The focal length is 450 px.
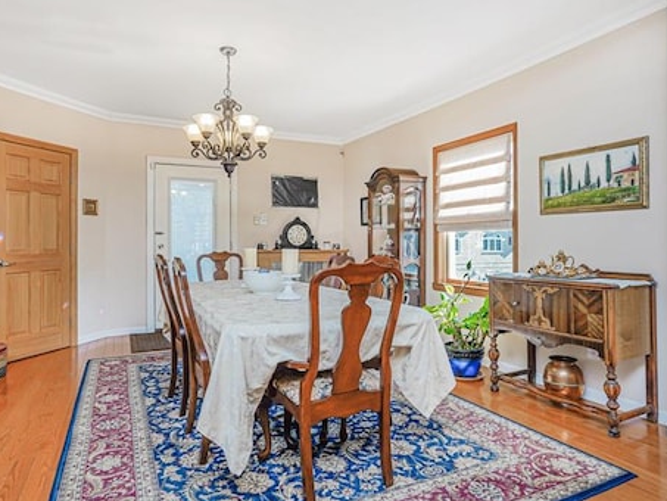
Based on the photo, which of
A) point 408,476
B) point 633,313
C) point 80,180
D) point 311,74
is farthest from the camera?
point 80,180

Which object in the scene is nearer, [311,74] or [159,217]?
[311,74]

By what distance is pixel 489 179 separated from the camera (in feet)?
12.7

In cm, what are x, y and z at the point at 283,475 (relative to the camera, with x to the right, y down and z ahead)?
(-23, 103, 211)

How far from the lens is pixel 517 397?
3247mm

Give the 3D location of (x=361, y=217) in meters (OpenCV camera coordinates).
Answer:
(0.35, -0.43, 5.78)

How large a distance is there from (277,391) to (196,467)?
0.58 m

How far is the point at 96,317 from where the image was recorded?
4.86 meters

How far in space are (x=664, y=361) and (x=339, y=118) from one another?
3.84 meters

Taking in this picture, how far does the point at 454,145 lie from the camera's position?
4242 mm

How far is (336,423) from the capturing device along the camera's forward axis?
107 inches

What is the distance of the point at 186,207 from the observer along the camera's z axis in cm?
538

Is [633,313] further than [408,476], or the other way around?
[633,313]

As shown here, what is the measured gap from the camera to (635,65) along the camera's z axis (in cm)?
283

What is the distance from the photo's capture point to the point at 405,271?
4677mm

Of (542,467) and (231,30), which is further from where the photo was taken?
(231,30)

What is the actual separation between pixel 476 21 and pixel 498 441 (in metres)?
2.54

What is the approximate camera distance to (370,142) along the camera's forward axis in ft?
18.6

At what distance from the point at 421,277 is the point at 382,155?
1.65m

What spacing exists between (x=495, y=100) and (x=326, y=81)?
4.80 ft

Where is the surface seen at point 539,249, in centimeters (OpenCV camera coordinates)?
(154, -1, 344)

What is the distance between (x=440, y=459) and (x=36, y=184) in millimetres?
4232

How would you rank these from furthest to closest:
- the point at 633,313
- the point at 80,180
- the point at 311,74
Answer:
the point at 80,180 > the point at 311,74 > the point at 633,313
